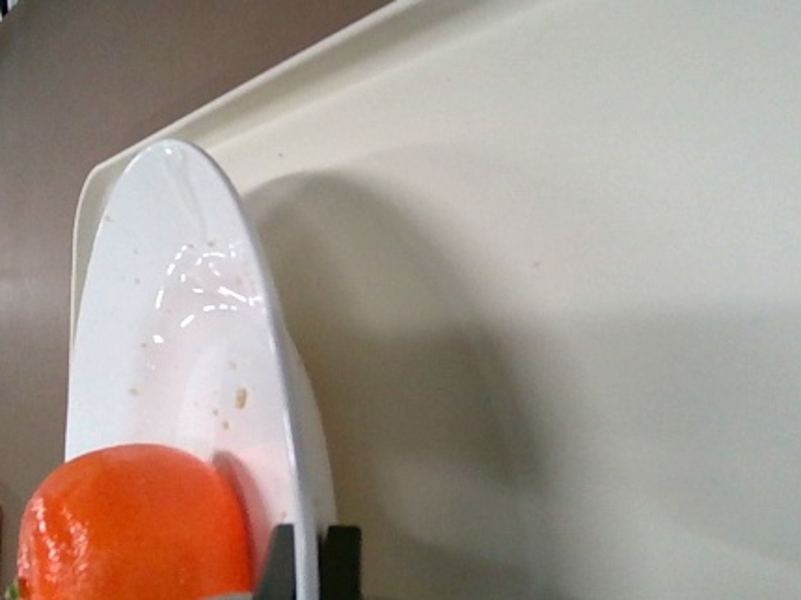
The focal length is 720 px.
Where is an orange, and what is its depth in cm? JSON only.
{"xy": [133, 530], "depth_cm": 18.4}
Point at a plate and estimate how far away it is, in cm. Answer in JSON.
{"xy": [183, 360], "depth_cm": 25.1}
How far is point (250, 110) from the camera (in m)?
0.240
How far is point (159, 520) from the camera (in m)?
0.188
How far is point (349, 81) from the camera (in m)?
0.202
